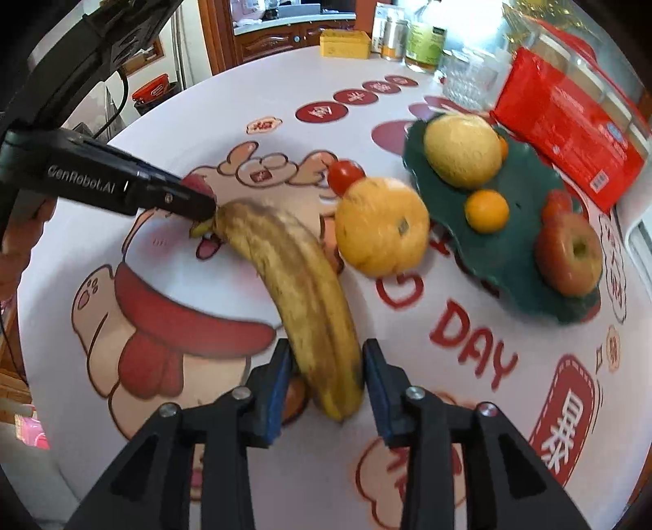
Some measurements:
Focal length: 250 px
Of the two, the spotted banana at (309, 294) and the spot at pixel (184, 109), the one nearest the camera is the spotted banana at (309, 294).
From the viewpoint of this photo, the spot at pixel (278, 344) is 11.3 cm away.
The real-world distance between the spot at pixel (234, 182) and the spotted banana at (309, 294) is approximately 13.4 cm.
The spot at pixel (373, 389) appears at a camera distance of 9.3 cm.
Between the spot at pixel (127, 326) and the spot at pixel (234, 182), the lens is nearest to the spot at pixel (127, 326).
